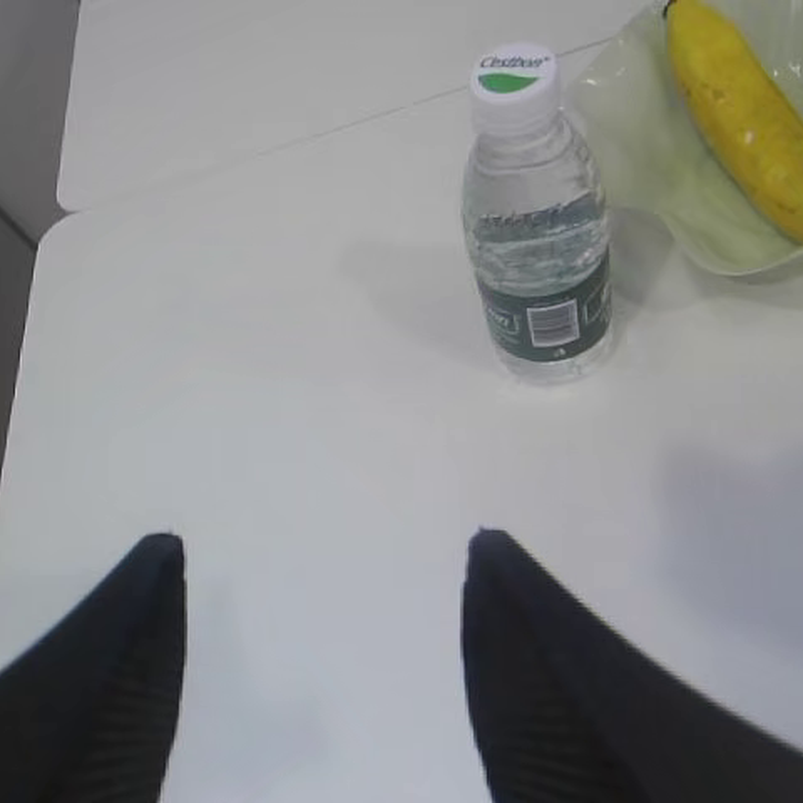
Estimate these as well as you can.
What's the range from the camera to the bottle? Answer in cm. 32 cm
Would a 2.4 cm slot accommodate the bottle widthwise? nope
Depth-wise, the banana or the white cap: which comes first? the white cap
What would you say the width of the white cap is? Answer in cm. 3 cm
